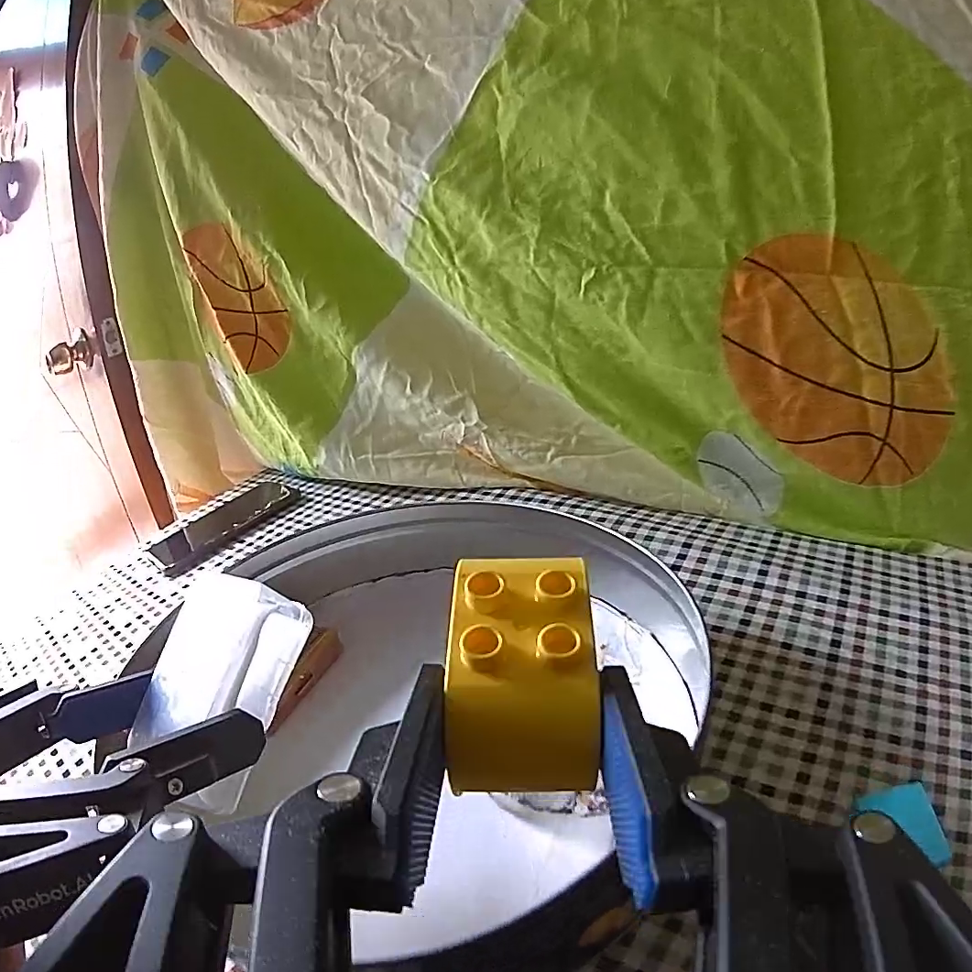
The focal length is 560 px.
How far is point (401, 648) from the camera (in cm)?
31.1
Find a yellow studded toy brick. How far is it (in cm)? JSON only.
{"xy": [519, 631], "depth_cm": 11.9}
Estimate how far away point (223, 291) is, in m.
0.459
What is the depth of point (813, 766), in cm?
21.4
